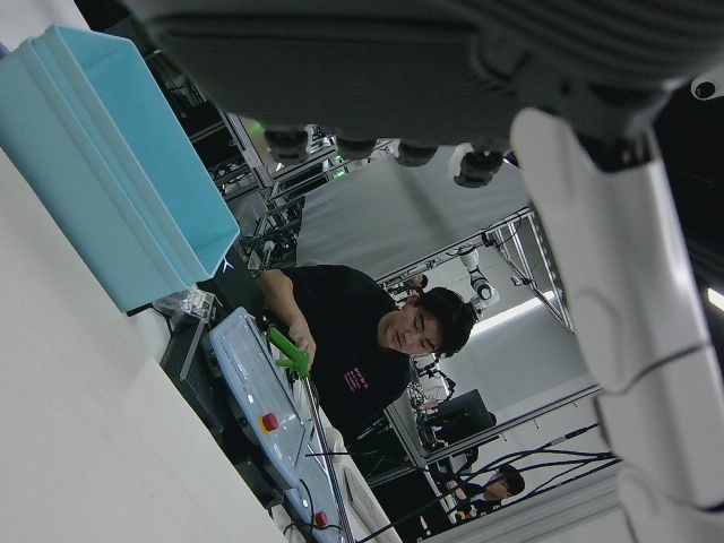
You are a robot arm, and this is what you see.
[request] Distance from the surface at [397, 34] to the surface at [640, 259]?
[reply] About 1.9 inches apart.
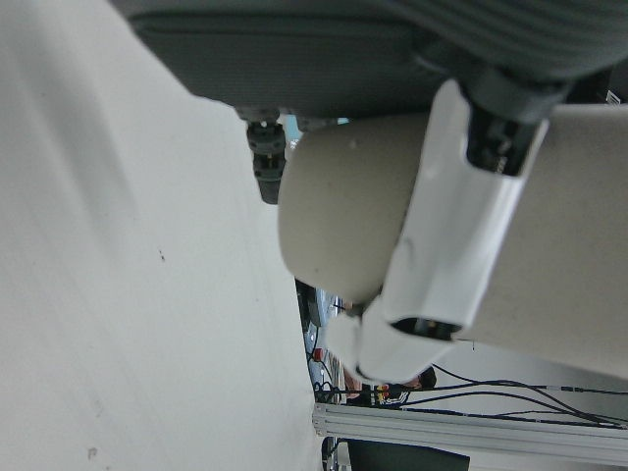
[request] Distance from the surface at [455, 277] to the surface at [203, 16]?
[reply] About 2.4 inches apart.
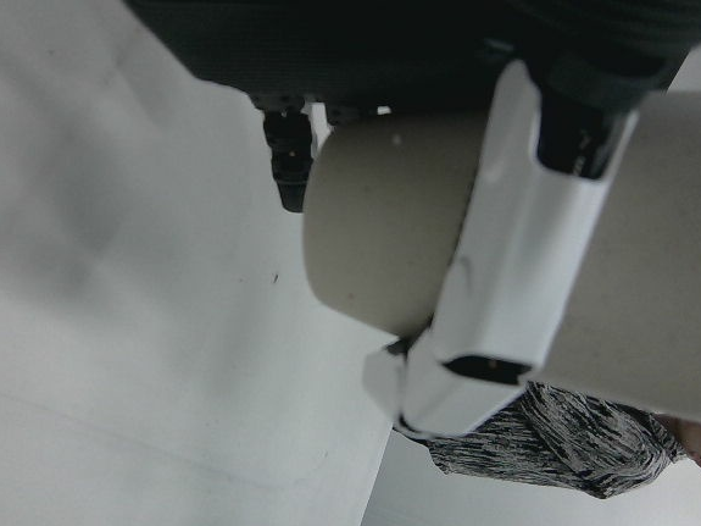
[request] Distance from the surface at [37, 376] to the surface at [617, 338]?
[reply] About 7.4 inches apart.
